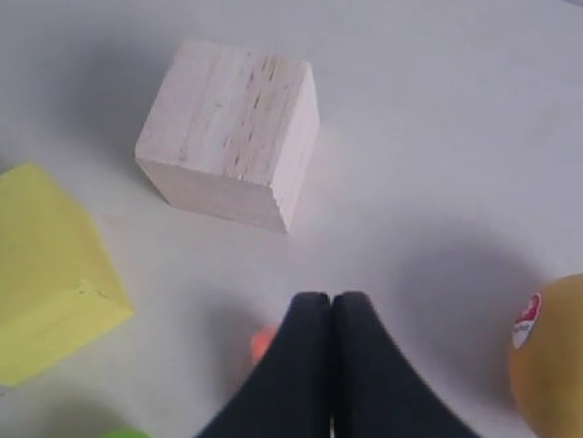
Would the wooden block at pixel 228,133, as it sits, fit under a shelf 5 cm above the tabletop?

No

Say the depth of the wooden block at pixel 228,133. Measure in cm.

Maybe 26.9 cm.

